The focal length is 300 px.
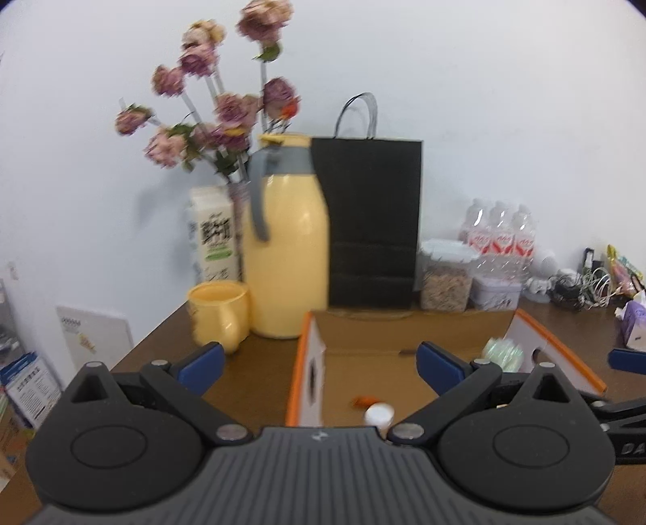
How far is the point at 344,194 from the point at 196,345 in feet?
1.212

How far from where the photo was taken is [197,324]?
0.423 meters

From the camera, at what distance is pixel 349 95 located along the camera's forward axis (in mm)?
582

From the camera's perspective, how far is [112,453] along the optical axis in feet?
0.139

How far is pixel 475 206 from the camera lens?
605mm

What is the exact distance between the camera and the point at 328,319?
40.8 centimetres

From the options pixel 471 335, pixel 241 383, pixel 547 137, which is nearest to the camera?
pixel 241 383

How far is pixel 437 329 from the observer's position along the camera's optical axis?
411 mm

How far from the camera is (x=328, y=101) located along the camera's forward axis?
1.940 feet

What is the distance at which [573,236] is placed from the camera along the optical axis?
1.992 ft

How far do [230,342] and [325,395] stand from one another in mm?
145

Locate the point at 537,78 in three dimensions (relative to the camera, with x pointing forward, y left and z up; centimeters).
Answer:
(50.1, -55.2, 48.9)

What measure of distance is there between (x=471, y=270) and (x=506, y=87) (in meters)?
0.469

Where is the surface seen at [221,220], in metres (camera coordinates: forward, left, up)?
(0.524, 0.181, 0.091)

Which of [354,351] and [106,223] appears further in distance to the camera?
[106,223]

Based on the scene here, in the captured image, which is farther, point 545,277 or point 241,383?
point 545,277

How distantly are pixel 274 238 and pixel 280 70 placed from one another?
1.443 ft

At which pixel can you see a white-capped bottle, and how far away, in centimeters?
[378, 414], 26.6 centimeters
